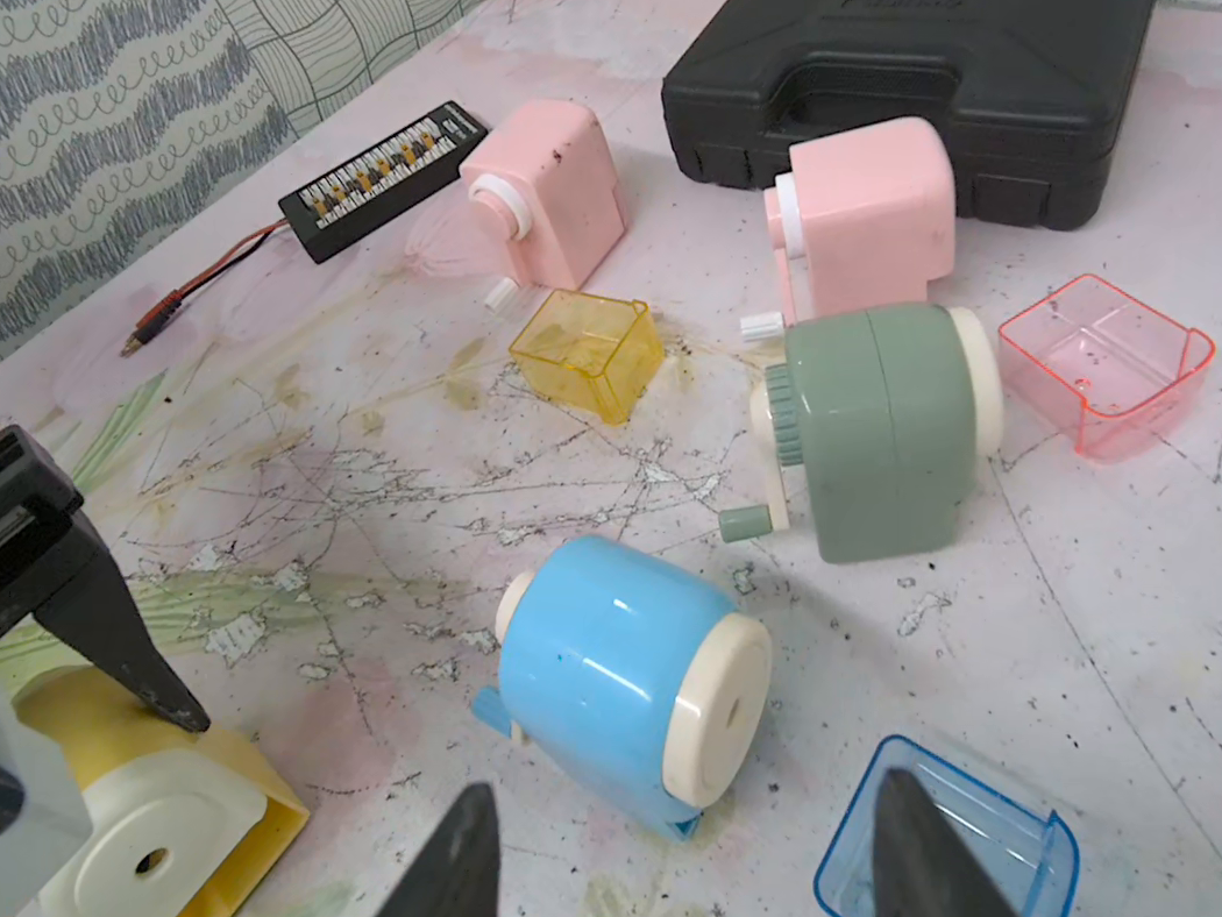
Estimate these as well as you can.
Q: Next: the pink sharpener near (537, 173) or the black connector board near (412, 164), which is closer to the camera?
A: the pink sharpener
Q: Measure the width of the pink sharpener near (537, 173) from the image.
A: 7.7 cm
